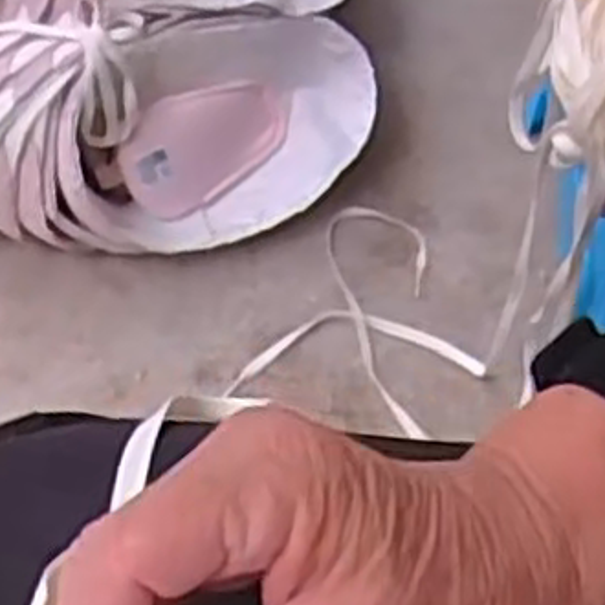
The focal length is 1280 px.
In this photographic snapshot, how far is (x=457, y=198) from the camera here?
95.0 centimetres

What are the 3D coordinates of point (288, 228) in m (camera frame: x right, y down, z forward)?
(-0.010, -0.053, 0.911)

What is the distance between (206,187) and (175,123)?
0.181 ft

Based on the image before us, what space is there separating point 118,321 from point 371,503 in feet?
2.124

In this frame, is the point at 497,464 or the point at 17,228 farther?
the point at 17,228

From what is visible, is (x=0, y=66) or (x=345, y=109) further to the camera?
(x=345, y=109)

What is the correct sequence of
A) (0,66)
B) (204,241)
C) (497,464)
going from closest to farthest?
(497,464) < (0,66) < (204,241)

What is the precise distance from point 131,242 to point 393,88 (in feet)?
0.845

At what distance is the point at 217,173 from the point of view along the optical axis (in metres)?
0.895

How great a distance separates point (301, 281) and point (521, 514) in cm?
63.0

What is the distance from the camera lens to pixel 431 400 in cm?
85.8

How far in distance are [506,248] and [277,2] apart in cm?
24.9

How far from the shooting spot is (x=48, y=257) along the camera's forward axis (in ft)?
2.990

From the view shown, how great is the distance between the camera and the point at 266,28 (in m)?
0.852

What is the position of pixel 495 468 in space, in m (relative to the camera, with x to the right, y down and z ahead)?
(0.044, 0.037, 0.293)

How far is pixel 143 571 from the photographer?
25.3 cm

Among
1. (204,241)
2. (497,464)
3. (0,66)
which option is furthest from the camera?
(204,241)

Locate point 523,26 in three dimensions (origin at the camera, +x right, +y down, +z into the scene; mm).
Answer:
(184, -229, 1053)

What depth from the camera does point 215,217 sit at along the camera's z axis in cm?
89.7

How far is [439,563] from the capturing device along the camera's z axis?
26.9cm

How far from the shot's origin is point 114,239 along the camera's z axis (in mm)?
860

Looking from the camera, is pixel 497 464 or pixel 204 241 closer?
pixel 497 464

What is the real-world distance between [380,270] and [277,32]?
186mm
